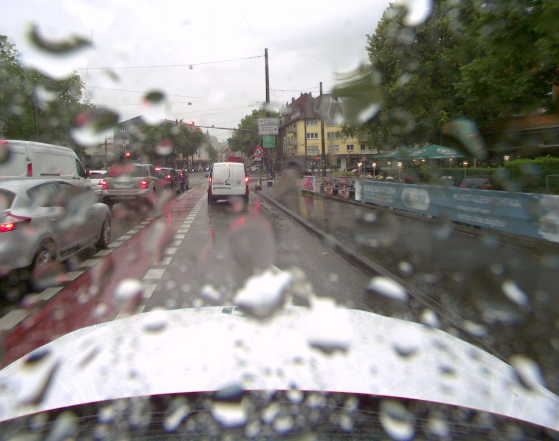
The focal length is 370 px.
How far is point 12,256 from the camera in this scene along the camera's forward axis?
4030 millimetres

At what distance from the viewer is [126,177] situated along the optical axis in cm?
1284

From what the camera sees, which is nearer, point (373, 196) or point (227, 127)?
point (373, 196)

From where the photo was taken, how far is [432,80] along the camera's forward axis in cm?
3105

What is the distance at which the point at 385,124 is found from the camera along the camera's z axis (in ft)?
109

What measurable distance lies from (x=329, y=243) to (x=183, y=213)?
626 centimetres

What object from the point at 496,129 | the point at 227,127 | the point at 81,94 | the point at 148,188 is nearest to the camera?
the point at 148,188

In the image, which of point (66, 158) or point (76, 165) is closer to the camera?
point (66, 158)

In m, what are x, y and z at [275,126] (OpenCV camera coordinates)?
(-0.45, -8.21, 31.69)

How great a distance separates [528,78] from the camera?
1040 cm

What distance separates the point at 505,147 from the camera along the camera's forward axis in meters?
30.9

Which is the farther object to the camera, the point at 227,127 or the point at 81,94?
the point at 81,94

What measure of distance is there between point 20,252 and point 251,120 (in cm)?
2887

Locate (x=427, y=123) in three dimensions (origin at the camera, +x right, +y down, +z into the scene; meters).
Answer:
(12.61, -8.39, 32.23)

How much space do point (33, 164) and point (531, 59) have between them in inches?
587

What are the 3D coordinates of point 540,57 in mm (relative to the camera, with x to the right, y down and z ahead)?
(6431, -4042, 9275)

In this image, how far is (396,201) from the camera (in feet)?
35.4

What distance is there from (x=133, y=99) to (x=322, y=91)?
17460 mm

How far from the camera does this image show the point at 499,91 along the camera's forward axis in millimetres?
10790

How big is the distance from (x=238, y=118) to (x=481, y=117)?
20.9 meters

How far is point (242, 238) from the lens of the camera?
49.2 feet

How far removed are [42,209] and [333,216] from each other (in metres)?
7.60

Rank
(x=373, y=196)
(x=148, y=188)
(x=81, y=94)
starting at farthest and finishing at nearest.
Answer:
(x=81, y=94) → (x=148, y=188) → (x=373, y=196)
